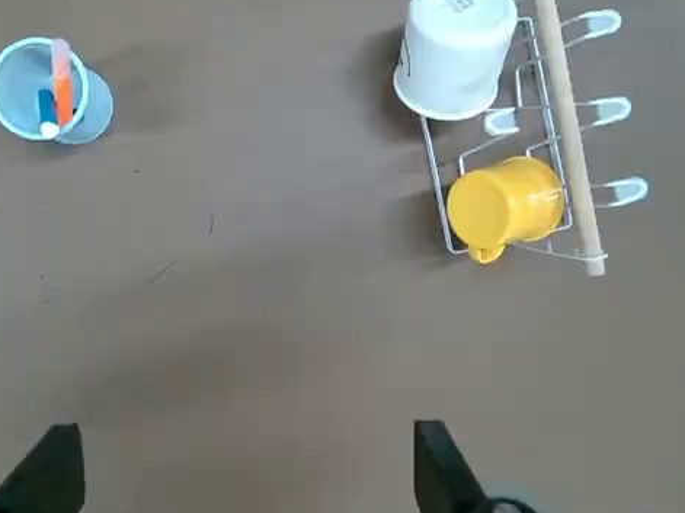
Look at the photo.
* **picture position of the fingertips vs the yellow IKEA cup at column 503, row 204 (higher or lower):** Lower
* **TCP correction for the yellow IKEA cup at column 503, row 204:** Right: 179 millimetres; up: 40 millimetres
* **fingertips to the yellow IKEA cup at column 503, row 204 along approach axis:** 291 millimetres
